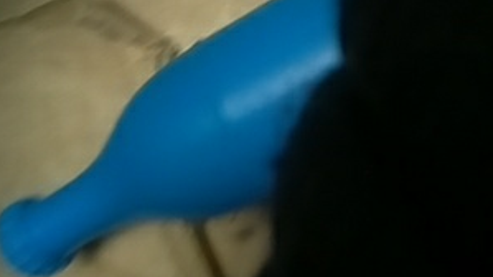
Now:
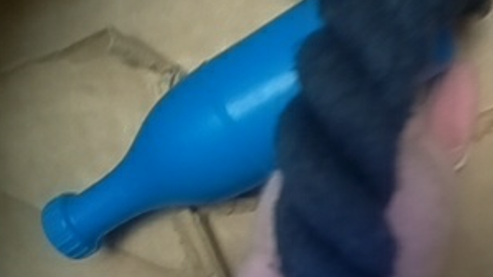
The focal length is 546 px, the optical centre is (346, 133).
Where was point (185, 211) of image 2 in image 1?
[175, 221]
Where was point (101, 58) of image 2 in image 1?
[70, 26]
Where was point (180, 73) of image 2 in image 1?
[170, 49]
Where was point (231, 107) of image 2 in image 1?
[230, 107]
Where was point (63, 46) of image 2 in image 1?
[24, 9]
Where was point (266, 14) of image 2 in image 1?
out of view
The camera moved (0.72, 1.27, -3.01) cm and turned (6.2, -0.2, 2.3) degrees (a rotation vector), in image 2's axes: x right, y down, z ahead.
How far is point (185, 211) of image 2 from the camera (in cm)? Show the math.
Match in image 1: (175, 221)
Lens distortion: small
With the camera's turn undone = (175, 221) rotated by (-6.2, 0.2, -2.3) degrees = (178, 290)
Shift in y = 290 - 211 = 79 px
Pixels from centre = 290 - 133 = 157 px
Depth = (focal length * move down - pixels from centre * move ahead) / shift = (546 * 1.27 - 157 * (-3.01)) / 79 = (693.42 - (-472.57)) / 79 = 1165.99 / 79 = 14.8 cm
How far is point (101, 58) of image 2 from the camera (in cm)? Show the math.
Match in image 1: (70, 26)
Lens distortion: too large to triangulate
Depth by eye ~ 15.4 cm
